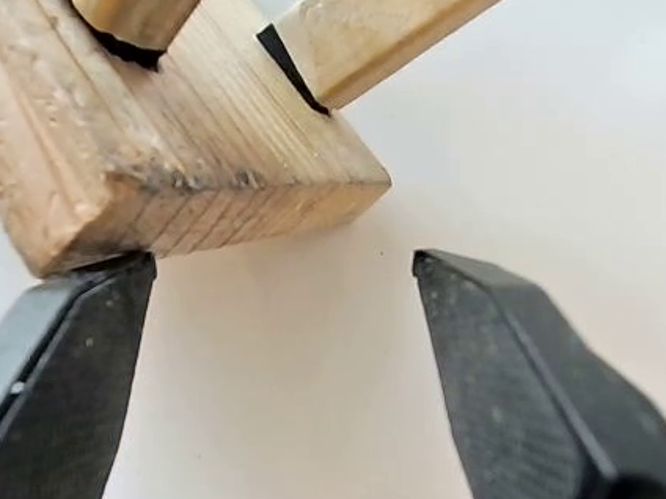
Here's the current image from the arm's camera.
Depth reading at the spot at pixel column 80, row 171? Use a full sentence.
The spot at pixel column 80, row 171 appears at a camera distance of 72 mm.

How far is it from the spot at pixel column 362, row 76 over to the spot at pixel column 178, row 217? Use a full sentence.
The real-world distance between the spot at pixel column 362, row 76 and the spot at pixel column 178, row 217 is approximately 98 mm.

Is the spot at pixel column 104, row 8 or the spot at pixel column 354, row 134 the nearer one? Use a full sentence.
For the spot at pixel column 104, row 8 versus the spot at pixel column 354, row 134, closer to the camera is the spot at pixel column 104, row 8.

What depth would a depth sensor at the camera report for the spot at pixel column 62, row 137? Use a full sentence.
The camera is separated from the spot at pixel column 62, row 137 by 72 mm.

